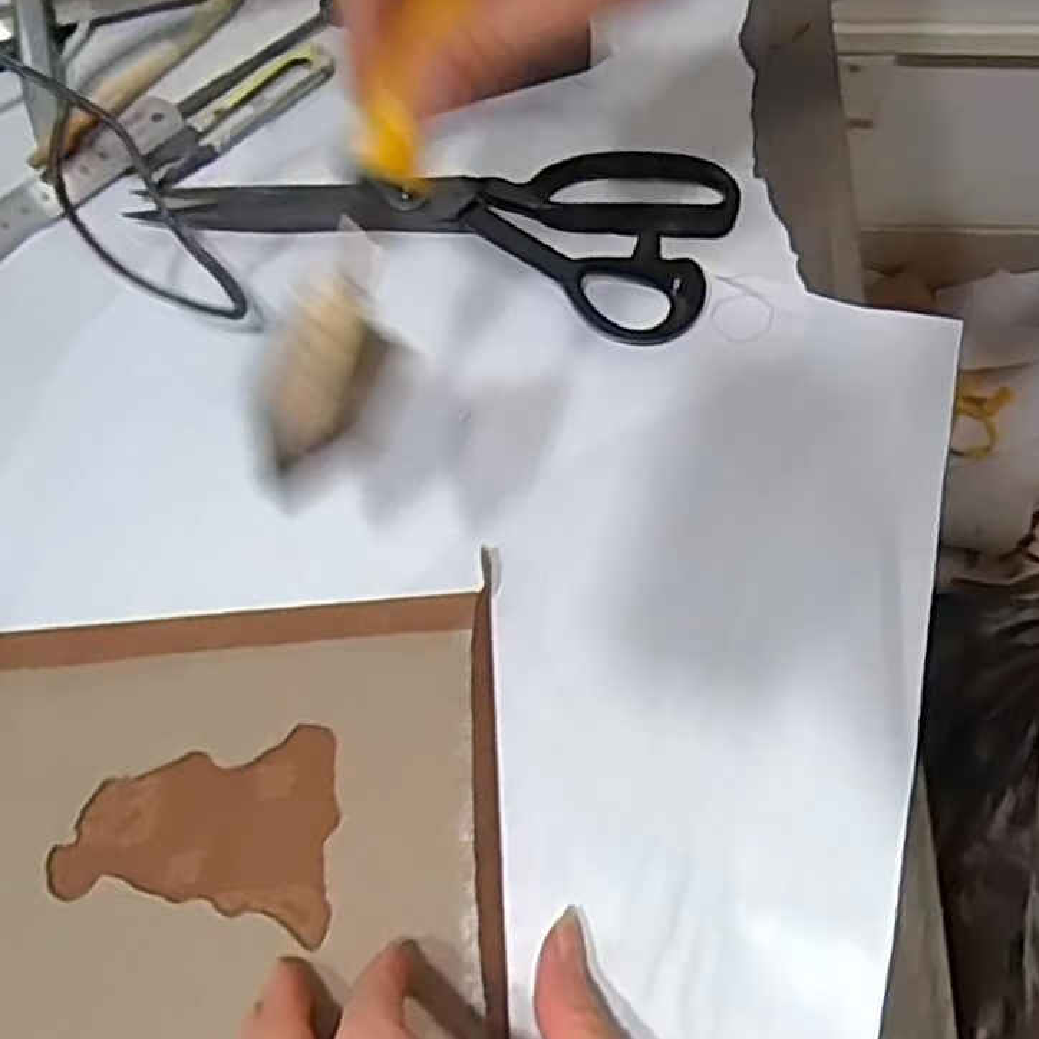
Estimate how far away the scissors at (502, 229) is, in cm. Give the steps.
Opposite edges: (169, 209), (740, 209)
Actual size parallel to the image plane ≈ 24.3 cm
Size in pixels = 740 − 169 = 571 px
Focal length ≈ 990 px
Depth = focal length × actual size ÷ size in pixels = 990 × 24.3 ÷ 571 = 42.1 cm
